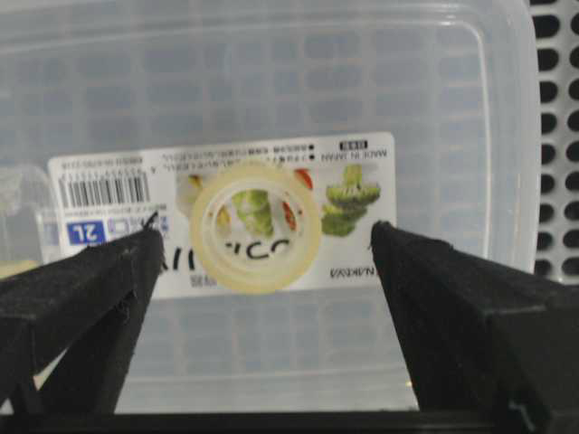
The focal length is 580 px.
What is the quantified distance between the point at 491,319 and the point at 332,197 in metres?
0.104

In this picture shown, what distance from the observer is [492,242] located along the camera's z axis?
197 mm

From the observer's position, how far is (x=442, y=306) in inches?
4.34

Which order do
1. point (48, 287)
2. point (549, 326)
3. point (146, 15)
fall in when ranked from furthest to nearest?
point (146, 15)
point (48, 287)
point (549, 326)

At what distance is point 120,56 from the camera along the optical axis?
18.2 cm

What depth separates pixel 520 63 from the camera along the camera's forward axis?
182 mm

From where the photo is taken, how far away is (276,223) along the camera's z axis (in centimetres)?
19.4

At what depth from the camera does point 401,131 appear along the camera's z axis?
7.36 inches

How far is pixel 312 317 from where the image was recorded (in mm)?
204

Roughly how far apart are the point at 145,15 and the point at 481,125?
112 mm

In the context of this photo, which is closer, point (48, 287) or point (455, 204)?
point (48, 287)

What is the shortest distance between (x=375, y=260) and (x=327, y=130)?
0.160ft

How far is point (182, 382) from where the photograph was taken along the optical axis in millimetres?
211

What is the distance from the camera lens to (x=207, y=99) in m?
0.185

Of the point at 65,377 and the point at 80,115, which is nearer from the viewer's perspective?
the point at 65,377

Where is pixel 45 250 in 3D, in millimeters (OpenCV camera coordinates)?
(-78, 13, 193)

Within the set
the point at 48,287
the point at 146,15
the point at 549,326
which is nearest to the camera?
the point at 549,326

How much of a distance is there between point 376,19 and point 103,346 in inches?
4.87

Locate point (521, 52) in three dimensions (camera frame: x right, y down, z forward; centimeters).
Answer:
(7.7, -5.1, 18.1)

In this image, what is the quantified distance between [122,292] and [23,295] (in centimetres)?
3.0

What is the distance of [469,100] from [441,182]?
28mm

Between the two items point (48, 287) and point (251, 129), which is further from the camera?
point (251, 129)

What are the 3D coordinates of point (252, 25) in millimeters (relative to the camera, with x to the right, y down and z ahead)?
(-8, -58, 179)
